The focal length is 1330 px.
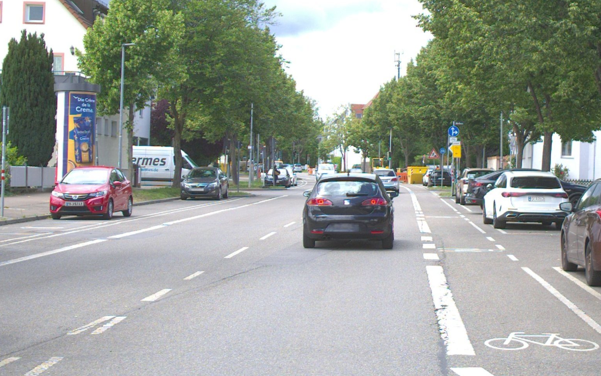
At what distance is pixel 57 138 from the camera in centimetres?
5548

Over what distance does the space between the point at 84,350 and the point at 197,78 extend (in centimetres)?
4408

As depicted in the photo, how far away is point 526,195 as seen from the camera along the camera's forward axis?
1303 inches

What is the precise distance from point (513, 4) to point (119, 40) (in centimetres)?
2543

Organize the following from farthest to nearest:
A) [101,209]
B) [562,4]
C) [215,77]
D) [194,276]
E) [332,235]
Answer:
[215,77] → [101,209] → [562,4] → [332,235] → [194,276]

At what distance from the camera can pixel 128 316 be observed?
14.0m

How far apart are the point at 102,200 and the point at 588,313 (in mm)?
24471

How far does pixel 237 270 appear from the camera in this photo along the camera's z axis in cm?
2003

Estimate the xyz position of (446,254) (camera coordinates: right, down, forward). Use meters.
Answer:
(2.70, 1.21, 24.64)

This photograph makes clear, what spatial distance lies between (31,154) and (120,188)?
18239 millimetres

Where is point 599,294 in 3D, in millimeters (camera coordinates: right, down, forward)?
(3775, 1331, 16765)

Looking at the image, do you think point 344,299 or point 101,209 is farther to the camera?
point 101,209

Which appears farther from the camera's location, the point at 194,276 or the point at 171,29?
the point at 171,29

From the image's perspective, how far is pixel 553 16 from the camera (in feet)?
103

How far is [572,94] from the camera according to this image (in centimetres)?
4900

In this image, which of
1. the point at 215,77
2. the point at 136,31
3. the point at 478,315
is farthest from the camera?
the point at 215,77

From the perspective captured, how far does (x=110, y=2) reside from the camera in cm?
6590

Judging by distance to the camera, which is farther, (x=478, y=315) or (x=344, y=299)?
(x=344, y=299)

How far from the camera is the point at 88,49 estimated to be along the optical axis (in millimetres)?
63273

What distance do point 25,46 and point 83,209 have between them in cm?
1983

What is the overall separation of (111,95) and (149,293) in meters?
38.7

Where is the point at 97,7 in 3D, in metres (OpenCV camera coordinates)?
(-10.01, -8.82, 65.89)

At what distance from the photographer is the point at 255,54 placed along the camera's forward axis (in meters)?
66.1
